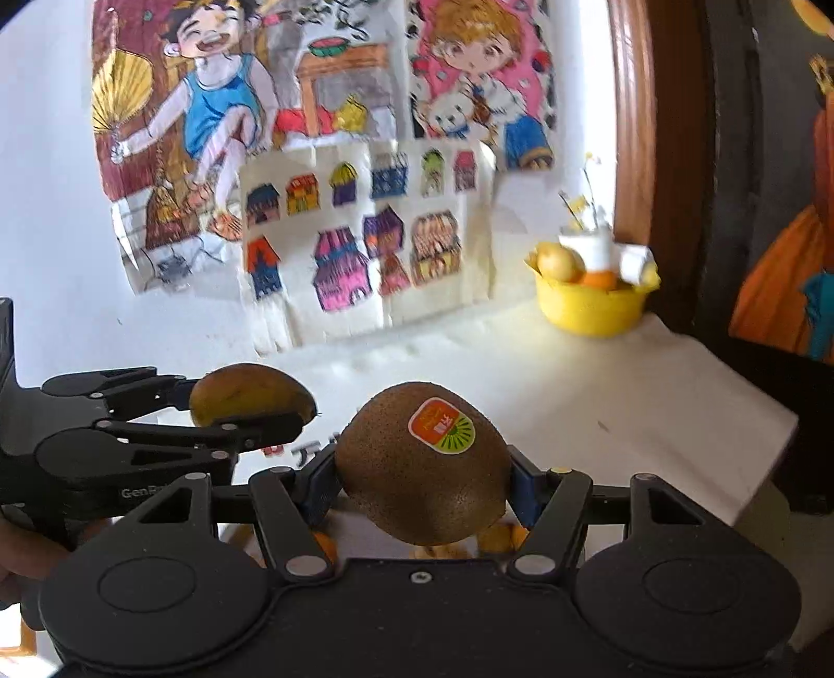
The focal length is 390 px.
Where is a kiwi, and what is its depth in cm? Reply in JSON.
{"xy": [422, 464], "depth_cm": 10.7}
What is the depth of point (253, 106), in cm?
34.8
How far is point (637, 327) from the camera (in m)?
0.562
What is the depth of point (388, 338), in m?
0.577
